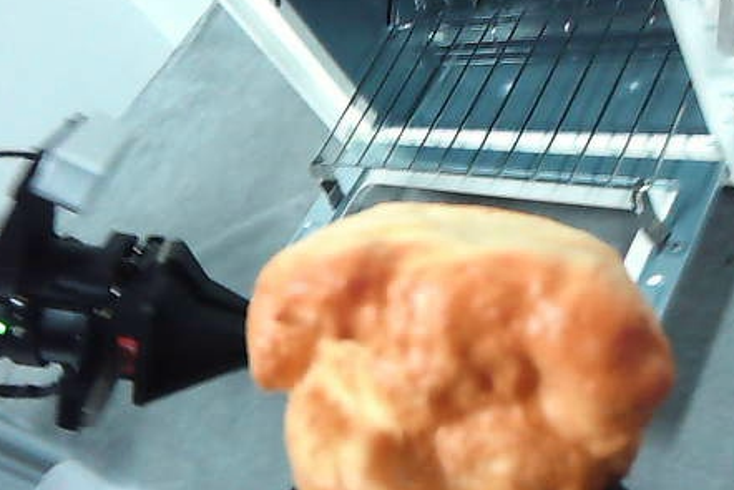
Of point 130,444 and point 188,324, point 130,444 is lower.
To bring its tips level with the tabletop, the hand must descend 24.8 centimeters.
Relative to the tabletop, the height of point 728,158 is 4.8 centimeters.
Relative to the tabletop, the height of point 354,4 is 11.7 centimeters.
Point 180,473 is 0.0 centimeters above the tabletop.
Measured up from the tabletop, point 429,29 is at 5.8 centimeters.
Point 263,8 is 16.8 centimeters above the tabletop.
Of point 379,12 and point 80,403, point 379,12 is lower.
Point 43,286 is 18.6 centimeters above the tabletop.
